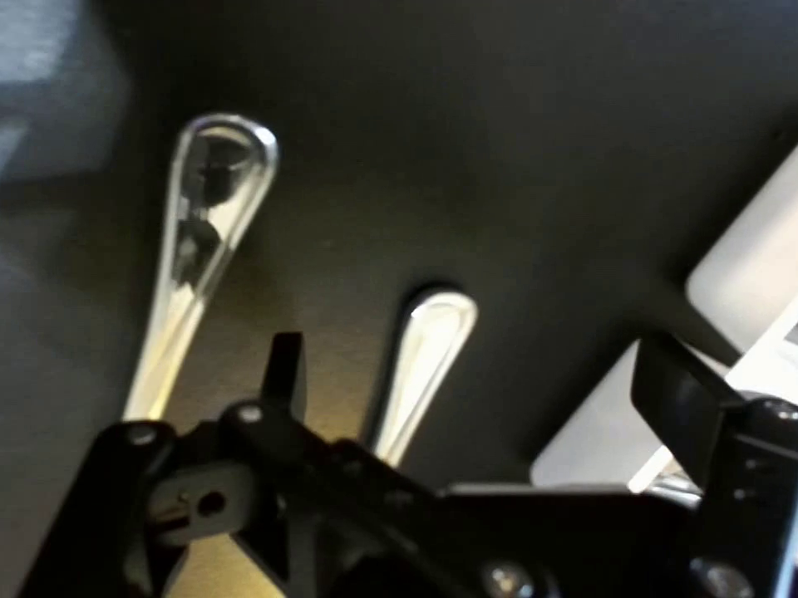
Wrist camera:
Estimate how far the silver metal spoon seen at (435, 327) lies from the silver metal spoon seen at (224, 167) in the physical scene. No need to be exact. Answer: 8 cm
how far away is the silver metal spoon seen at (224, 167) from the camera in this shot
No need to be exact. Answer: 15 cm
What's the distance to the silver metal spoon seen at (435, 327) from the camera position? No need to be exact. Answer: 19 cm
